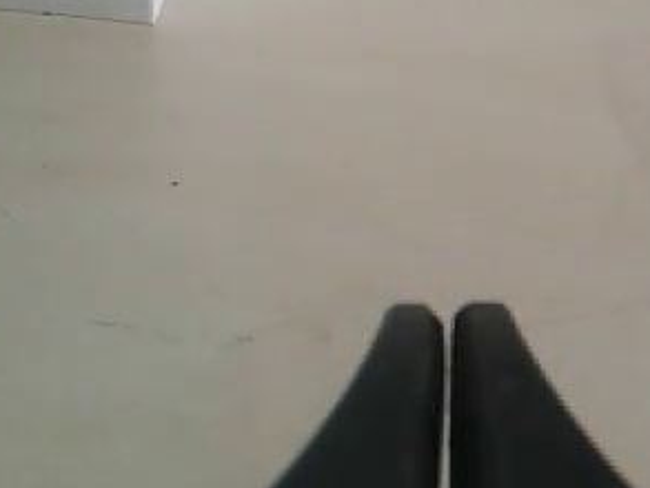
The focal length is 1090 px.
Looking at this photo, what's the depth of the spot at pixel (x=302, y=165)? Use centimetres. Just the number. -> 35.9
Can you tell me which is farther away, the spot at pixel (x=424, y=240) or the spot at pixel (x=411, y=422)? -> spot at pixel (x=424, y=240)
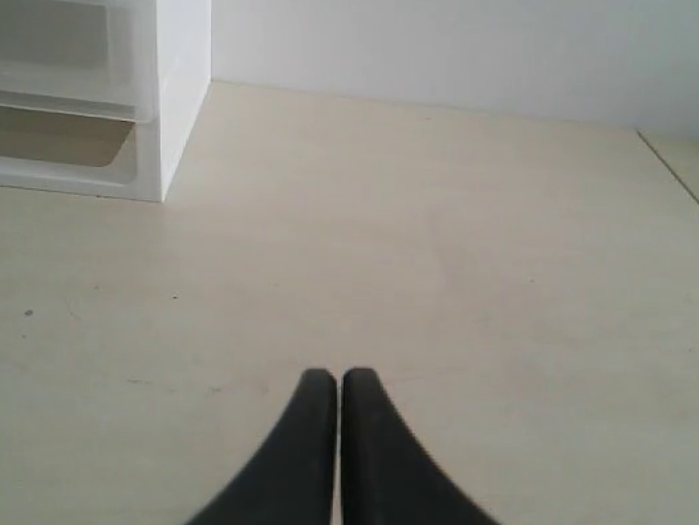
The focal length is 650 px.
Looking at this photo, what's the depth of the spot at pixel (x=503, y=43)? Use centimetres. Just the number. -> 61.5
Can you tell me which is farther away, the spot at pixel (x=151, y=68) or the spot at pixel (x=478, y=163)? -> spot at pixel (x=478, y=163)
